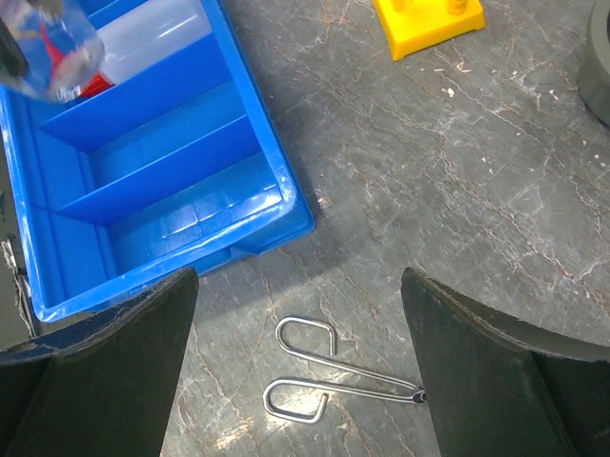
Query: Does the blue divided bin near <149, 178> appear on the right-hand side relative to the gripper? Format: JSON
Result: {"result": false}
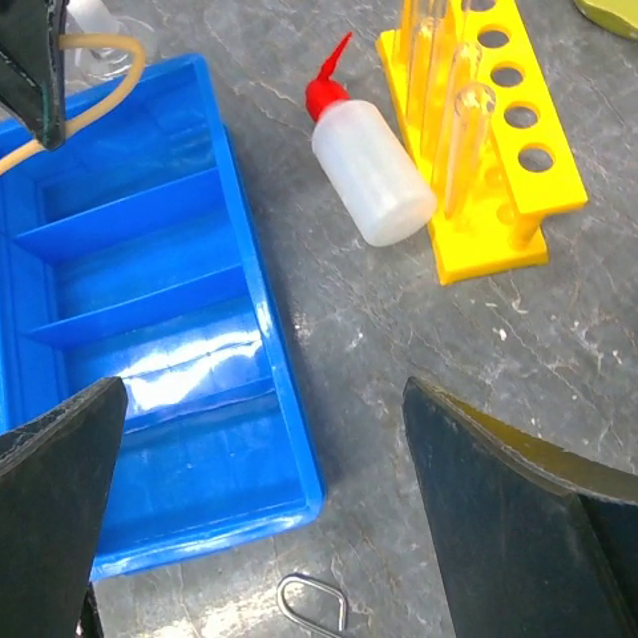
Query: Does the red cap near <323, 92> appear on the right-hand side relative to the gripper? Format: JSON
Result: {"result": true}
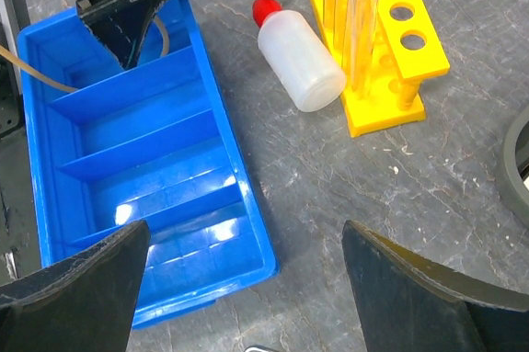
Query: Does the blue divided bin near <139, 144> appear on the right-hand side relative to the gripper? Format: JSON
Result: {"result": false}
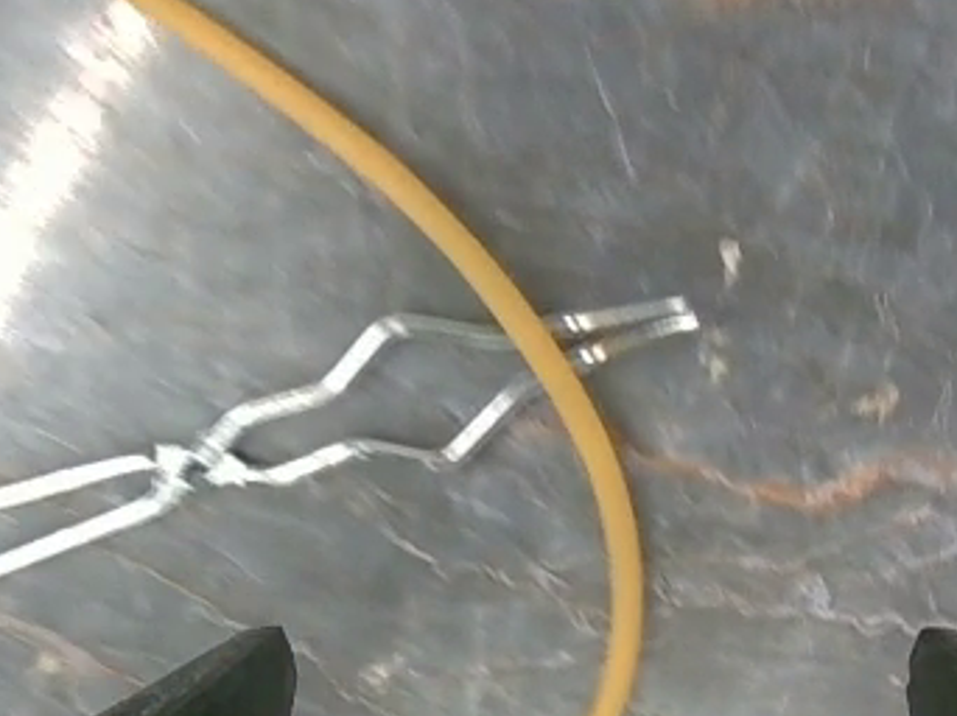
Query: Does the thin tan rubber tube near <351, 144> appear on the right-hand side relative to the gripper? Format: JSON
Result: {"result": false}
